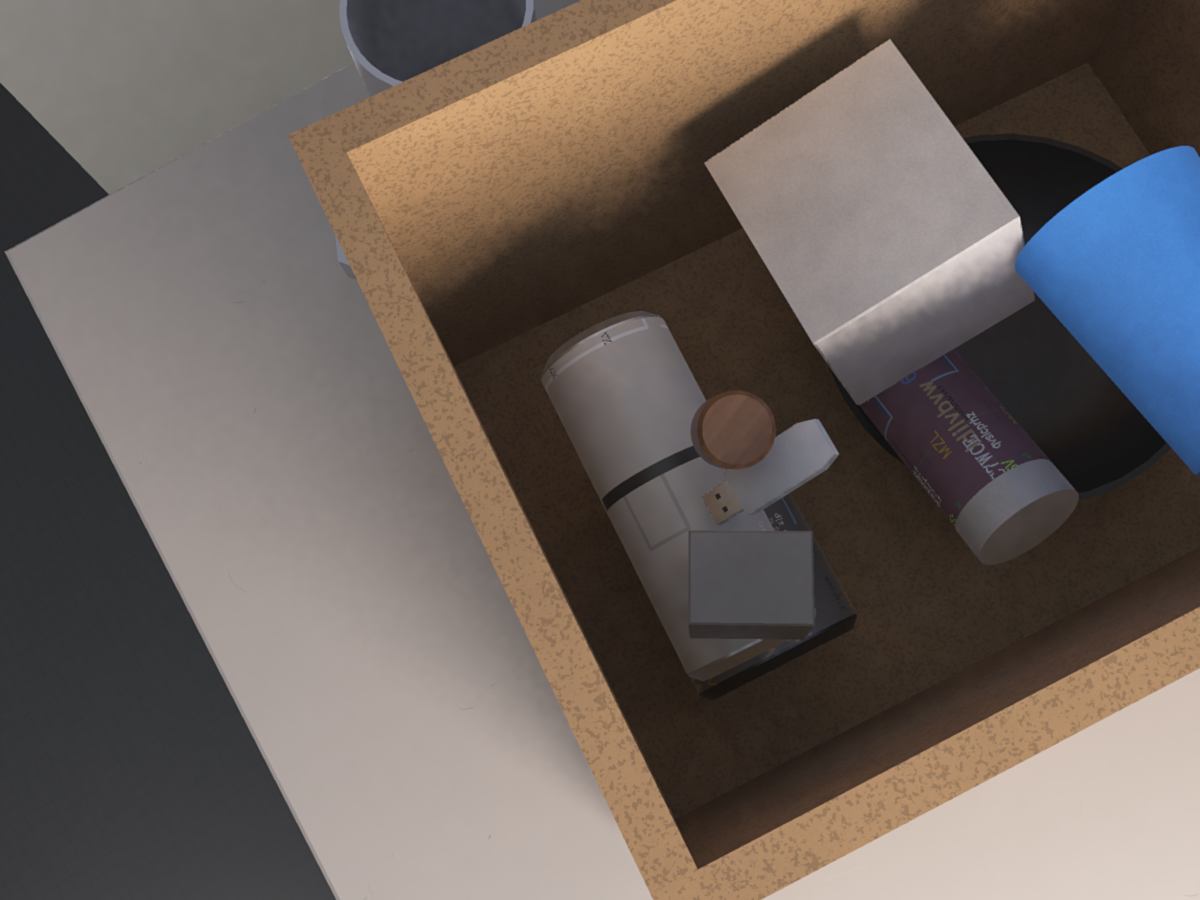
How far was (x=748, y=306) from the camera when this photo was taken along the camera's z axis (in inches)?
22.96

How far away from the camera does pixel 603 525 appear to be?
560 mm

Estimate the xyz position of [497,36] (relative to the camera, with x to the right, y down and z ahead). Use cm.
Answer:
(-5.0, -20.0, 58.7)

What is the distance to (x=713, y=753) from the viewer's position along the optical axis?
0.535 meters

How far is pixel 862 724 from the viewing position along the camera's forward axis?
0.522 m

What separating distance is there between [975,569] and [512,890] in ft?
0.824

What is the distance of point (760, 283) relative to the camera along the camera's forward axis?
0.586 m

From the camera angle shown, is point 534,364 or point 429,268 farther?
point 534,364

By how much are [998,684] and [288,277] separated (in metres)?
0.384

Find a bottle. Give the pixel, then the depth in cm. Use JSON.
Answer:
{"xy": [973, 459], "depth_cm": 44.8}

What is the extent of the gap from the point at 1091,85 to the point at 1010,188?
0.280ft

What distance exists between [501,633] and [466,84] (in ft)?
0.873

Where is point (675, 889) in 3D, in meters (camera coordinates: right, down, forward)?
(0.020, 0.115, 0.317)

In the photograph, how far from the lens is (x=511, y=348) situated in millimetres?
582

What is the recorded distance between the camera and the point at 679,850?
31.9cm

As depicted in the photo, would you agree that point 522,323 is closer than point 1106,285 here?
No

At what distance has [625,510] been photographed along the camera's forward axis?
442mm

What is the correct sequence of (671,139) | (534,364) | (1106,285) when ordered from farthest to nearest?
(534,364) → (671,139) → (1106,285)

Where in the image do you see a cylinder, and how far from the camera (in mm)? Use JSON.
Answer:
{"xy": [733, 430], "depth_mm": 394}
